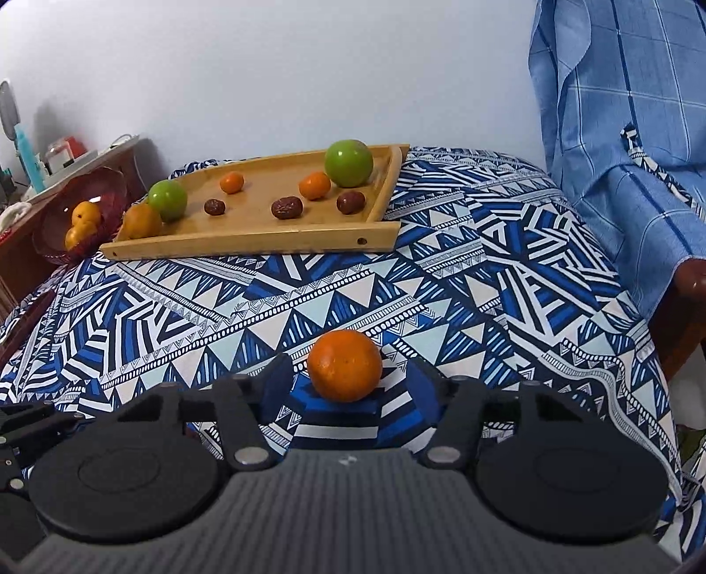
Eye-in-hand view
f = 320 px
What's the depth of the spot at pixel (245, 167) in this frame?
=> 50.0 cm.
What's the camera depth reading for the spot at pixel (493, 137)?
=> 55.3 cm.
For this image, determine the depth of the spot at pixel (450, 200).
=> 34.7 cm.
I'd like to know the distance between the spot at pixel (245, 167) and the spot at pixel (255, 237).
=> 27.8 cm.
What's the distance from my viewpoint to the spot at pixel (392, 337)?
=> 20.8 cm.
Estimate the distance between the camera and the spot at pixel (227, 284).
=> 27.1 cm.
Give me the range from the camera to the spot at pixel (497, 170).
=> 42.9 cm.
